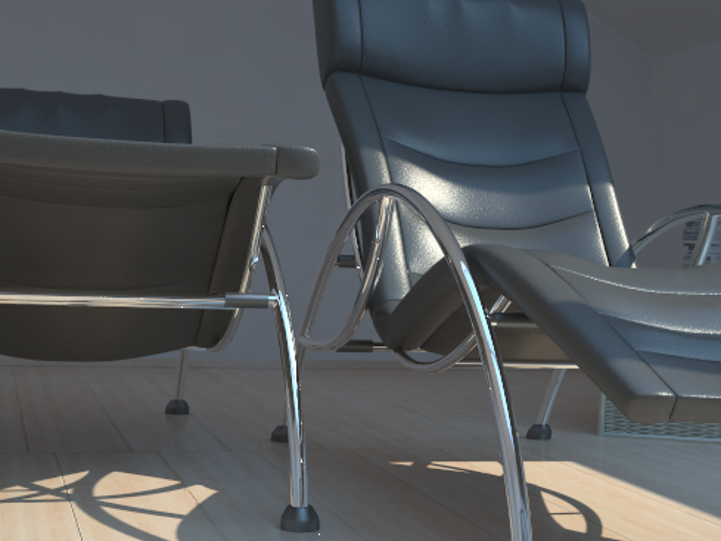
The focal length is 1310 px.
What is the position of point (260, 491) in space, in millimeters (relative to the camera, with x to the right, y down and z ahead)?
(-217, 480, 2830)

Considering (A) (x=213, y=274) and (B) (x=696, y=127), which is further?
(B) (x=696, y=127)

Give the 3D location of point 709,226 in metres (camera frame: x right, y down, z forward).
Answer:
(0.79, -0.10, 2.91)

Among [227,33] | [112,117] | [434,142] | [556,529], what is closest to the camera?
[556,529]

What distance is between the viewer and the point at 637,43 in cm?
617

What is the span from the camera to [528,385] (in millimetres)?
5399

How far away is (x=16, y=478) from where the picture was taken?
9.54 ft

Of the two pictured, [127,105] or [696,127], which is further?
[696,127]

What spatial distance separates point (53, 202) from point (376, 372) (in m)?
3.35

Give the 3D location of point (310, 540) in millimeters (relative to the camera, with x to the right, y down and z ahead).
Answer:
(-91, 491, 2366)

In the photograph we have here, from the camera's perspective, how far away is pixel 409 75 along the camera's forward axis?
339 centimetres

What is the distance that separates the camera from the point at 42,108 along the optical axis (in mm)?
3763

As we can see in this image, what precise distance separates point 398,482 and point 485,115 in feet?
3.30

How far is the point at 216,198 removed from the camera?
265 cm

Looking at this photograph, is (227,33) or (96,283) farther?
(227,33)

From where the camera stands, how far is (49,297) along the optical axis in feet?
8.40

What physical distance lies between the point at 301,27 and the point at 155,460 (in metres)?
3.00

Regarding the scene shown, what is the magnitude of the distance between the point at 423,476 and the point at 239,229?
77 cm

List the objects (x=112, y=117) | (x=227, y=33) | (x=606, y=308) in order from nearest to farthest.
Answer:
(x=606, y=308)
(x=112, y=117)
(x=227, y=33)

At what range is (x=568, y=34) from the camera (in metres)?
3.50

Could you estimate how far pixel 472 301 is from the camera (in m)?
2.18

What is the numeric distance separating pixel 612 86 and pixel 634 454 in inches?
119

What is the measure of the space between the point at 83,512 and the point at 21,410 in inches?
62.6
